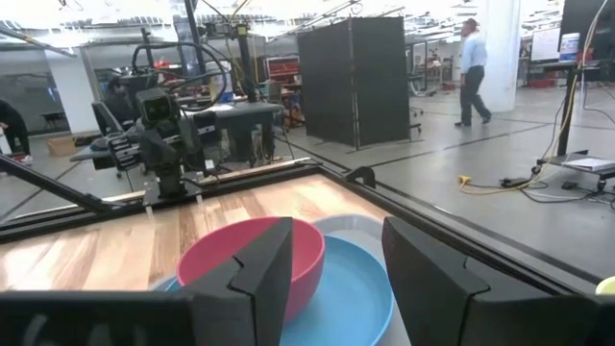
The estimated depth of pixel 177,135 from the camera is 0.55 metres.
Pixel 161,184 appears at a camera distance of 0.69 metres.
Of pixel 343,88 and pixel 433,233, the camera is closer to pixel 433,233.
From the lens, pixel 420,201 is about 2.63 metres away.
Pixel 375,143 sits 4.41 metres from the camera.
Taking depth into account, pixel 161,184 and pixel 375,143 are 3.96 metres apart.
Pixel 498,37 sits 4.53 metres from the camera.
